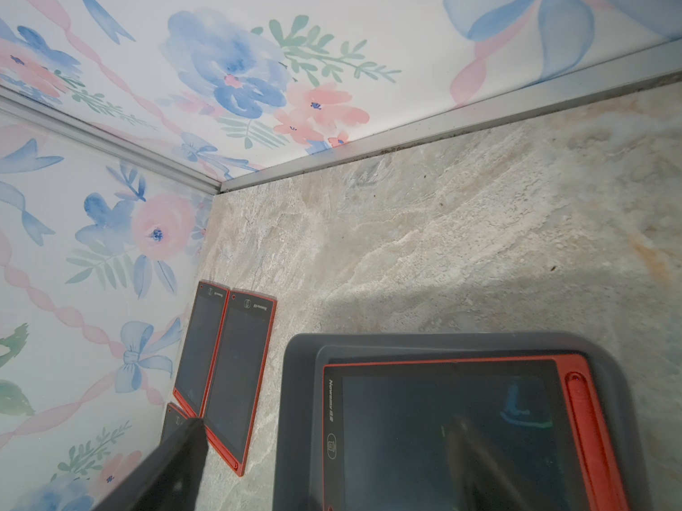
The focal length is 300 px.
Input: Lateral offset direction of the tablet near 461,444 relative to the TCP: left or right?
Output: Right.
